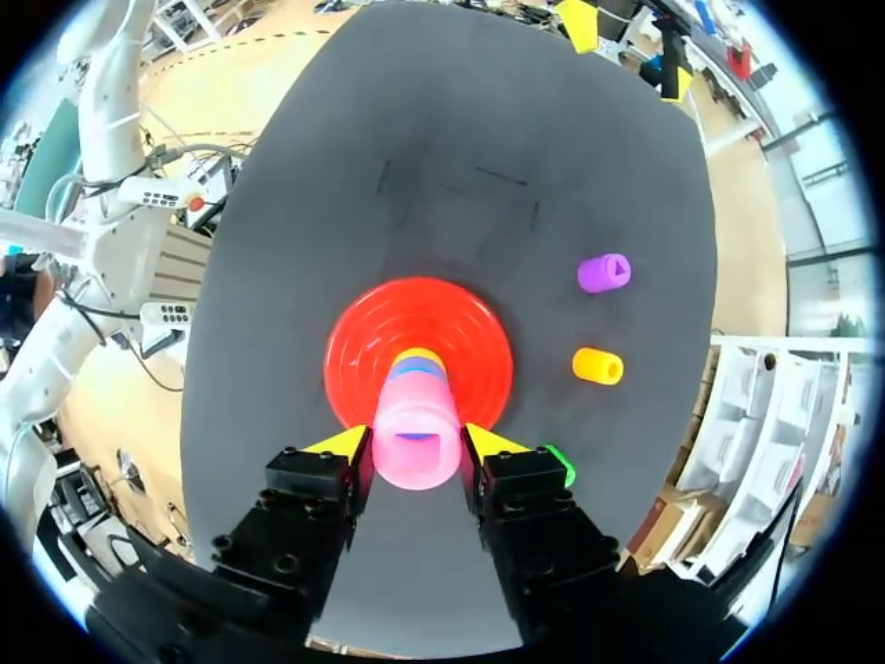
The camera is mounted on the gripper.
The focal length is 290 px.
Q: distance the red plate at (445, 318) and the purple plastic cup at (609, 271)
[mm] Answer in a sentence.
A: The segment joining the red plate at (445, 318) and the purple plastic cup at (609, 271) has a length of 157 millimeters.
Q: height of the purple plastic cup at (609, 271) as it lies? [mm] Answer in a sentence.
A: As it sits, the purple plastic cup at (609, 271) is 47 millimeters tall.
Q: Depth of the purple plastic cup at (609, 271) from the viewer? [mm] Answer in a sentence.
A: The depth of the purple plastic cup at (609, 271) is 226 millimeters.
